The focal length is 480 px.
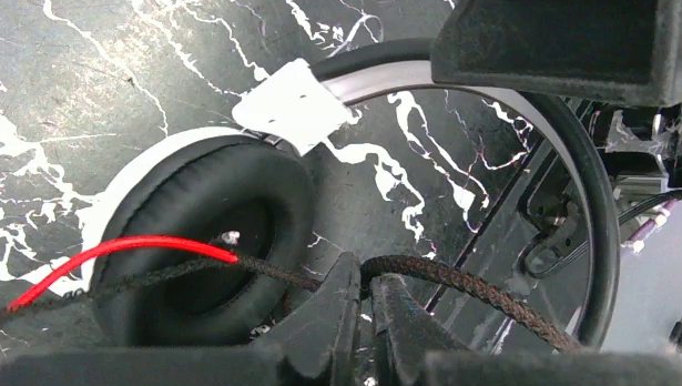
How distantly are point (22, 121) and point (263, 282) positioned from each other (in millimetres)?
130

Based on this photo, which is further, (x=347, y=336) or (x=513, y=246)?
(x=513, y=246)

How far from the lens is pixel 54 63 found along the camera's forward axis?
0.228 meters

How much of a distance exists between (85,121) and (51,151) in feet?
0.066

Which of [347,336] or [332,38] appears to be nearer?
[347,336]

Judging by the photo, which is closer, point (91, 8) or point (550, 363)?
point (550, 363)

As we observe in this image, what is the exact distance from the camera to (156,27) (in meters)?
0.245

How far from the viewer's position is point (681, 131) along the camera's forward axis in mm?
281

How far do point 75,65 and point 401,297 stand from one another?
203 millimetres

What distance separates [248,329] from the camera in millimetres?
241

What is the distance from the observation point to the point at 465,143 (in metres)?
0.324

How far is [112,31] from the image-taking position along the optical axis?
0.778 ft

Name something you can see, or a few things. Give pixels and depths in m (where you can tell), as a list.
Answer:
- ear cup (196, 232): 0.179 m
- braided cable (488, 297)

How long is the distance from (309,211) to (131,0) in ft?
0.438

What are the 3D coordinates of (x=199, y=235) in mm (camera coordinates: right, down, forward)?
(-52, 16, 182)

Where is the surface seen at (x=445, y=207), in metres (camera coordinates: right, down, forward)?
(0.070, 0.010, 0.319)

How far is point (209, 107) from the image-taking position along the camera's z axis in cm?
25.6

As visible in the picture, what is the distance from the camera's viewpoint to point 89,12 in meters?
0.233
